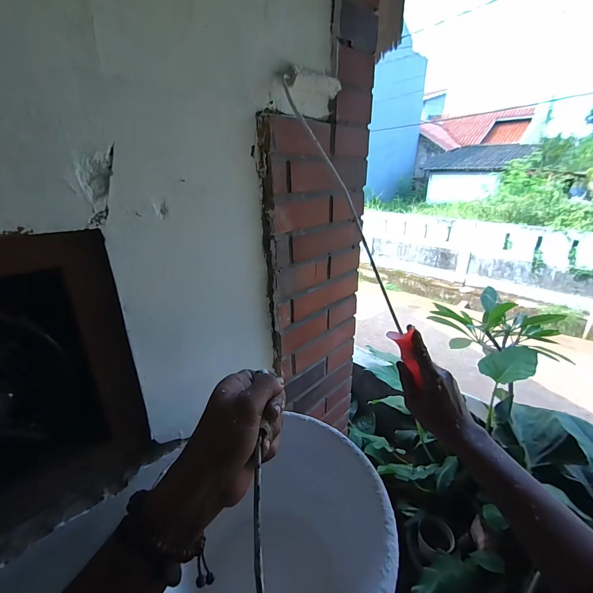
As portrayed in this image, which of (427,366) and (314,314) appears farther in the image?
(314,314)

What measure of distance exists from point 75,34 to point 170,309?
312 mm

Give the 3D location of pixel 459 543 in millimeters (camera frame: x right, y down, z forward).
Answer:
(686, 1037, 1295)

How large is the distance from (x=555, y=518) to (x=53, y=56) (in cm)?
70.4

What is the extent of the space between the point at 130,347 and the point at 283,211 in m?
0.316

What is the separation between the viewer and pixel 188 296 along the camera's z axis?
463 mm

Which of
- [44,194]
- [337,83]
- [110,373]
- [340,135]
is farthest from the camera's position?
[340,135]

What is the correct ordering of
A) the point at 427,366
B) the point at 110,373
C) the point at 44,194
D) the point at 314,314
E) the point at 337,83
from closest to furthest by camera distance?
the point at 44,194 < the point at 110,373 < the point at 427,366 < the point at 337,83 < the point at 314,314

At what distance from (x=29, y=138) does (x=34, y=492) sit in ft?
1.371

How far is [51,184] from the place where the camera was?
313 millimetres

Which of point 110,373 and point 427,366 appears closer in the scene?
point 110,373

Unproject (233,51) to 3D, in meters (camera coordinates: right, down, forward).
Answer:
(-0.085, -0.330, 0.416)

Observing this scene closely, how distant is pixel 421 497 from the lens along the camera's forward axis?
1.534m

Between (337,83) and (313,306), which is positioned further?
(313,306)

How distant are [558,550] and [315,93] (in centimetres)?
69.1

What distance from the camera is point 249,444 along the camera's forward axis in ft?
0.836

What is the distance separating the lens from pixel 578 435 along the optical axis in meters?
1.016

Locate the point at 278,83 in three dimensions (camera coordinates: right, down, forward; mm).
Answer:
(-28, -327, 474)

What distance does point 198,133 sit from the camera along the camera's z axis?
412 mm

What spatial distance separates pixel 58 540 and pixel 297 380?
0.440 meters

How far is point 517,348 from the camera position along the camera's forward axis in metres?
1.300

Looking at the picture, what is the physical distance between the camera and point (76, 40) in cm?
30.1

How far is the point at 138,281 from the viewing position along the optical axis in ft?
1.311
